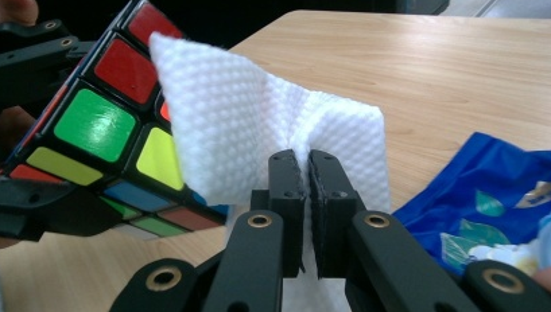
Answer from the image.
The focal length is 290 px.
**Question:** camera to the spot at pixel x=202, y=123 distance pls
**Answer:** 0.09 meters.

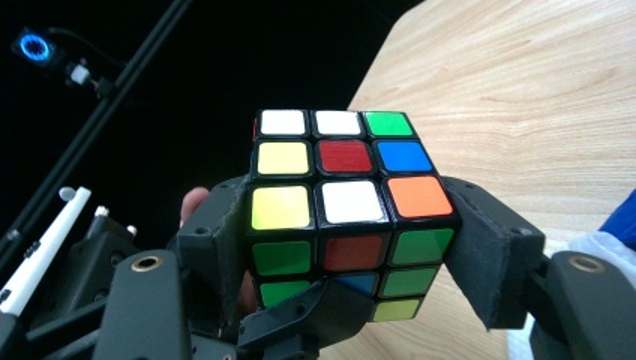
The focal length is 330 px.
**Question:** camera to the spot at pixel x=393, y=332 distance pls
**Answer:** 0.24 meters.

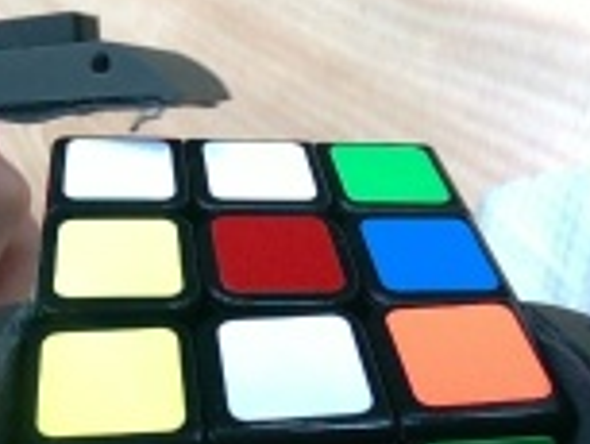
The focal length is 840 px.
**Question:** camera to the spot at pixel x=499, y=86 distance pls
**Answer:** 0.24 meters.

